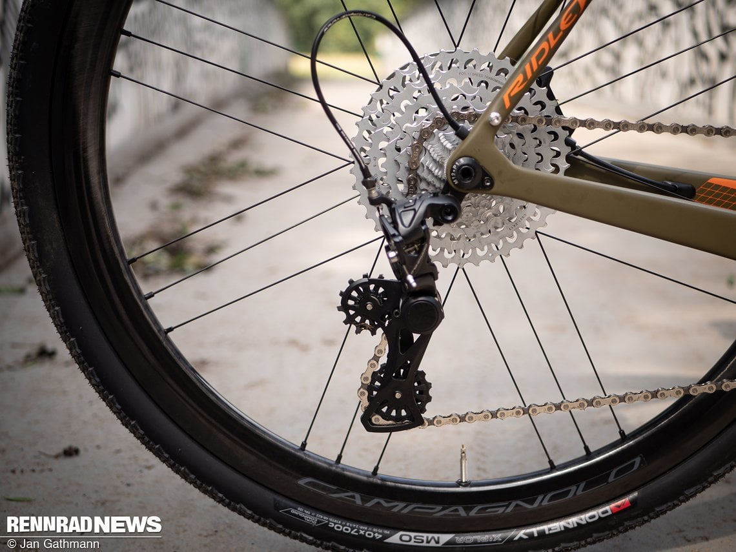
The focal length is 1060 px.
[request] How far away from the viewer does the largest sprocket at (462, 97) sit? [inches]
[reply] 32.4
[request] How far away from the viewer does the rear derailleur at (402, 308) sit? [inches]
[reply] 30.9
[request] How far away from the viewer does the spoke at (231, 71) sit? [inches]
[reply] 33.3
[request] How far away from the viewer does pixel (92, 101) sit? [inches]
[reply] 30.9
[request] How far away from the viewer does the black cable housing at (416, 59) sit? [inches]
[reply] 30.8
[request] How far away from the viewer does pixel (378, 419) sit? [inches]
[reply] 32.3
